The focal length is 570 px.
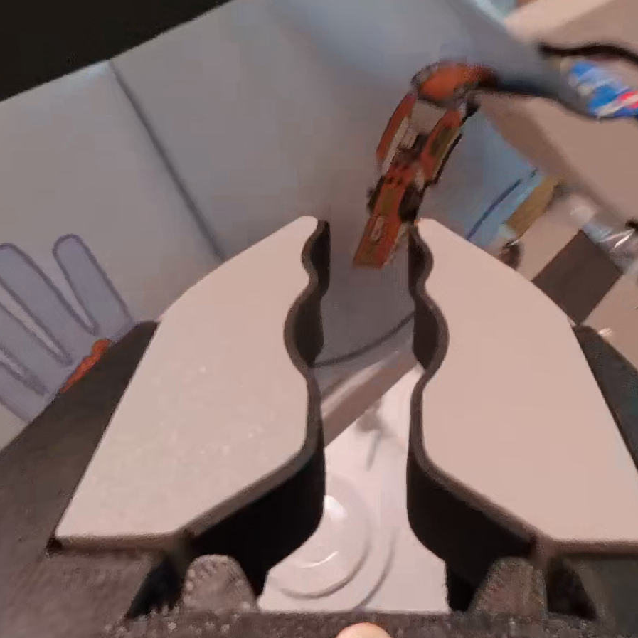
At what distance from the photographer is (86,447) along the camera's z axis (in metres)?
0.077

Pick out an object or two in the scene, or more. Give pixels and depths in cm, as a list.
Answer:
- printed orange race car (418, 153): 16.7 cm
- pale blue instruction booklet (245, 139): 15.3 cm

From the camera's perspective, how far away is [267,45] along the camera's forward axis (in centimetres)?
14.9

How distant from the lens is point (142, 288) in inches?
5.78

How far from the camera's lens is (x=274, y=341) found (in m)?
0.091

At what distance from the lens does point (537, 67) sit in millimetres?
142

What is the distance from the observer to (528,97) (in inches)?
5.67

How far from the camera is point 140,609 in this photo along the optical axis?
62mm

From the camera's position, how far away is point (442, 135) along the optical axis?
0.167m

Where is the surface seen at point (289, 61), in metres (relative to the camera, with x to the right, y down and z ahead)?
(-0.007, -0.072, 0.152)
